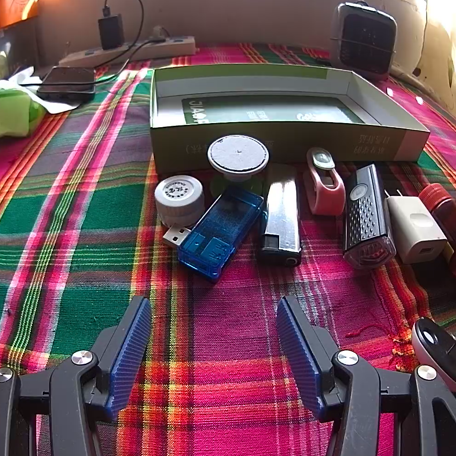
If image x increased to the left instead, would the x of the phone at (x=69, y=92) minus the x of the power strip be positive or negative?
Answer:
positive
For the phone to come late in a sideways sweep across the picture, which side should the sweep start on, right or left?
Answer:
right
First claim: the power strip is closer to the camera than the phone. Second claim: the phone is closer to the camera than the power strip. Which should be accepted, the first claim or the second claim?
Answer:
the second claim
